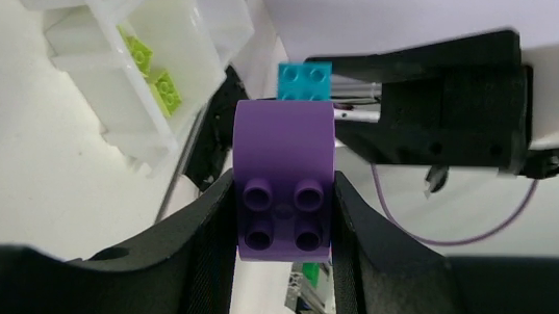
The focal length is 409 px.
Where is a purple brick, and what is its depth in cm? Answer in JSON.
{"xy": [282, 181], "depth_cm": 12.2}
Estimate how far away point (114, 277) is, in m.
0.047
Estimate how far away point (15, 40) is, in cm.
31.9
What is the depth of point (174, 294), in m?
0.067
